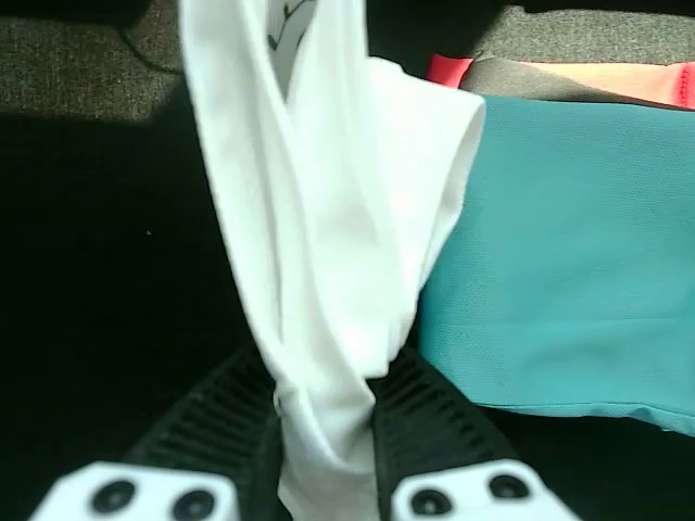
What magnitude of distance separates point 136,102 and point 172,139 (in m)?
0.029

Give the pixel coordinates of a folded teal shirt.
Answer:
(565, 249)

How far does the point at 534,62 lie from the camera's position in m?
0.279

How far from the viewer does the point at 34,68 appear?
28.5cm

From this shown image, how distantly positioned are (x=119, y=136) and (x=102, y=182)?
0.029m

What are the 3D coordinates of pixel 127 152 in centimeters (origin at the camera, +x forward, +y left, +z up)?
(28.4, 12.3, 5.7)

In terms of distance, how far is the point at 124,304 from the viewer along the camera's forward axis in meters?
0.286

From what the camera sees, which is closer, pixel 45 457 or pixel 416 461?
pixel 416 461

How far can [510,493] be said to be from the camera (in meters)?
0.078

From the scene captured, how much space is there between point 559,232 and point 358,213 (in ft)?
0.455

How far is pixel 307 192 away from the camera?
0.378 ft

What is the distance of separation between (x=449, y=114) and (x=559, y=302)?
0.432 ft

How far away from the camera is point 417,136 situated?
0.121 meters

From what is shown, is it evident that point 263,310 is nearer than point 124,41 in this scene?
Yes

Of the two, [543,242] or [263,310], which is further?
[543,242]

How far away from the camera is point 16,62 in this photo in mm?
285

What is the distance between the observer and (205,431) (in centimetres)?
9.1

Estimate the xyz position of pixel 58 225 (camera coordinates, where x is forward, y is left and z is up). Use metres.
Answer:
(0.286, 0.164, 0.016)

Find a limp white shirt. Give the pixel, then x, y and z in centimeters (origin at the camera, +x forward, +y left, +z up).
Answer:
(314, 238), at (11.5, 0.6, 0.3)
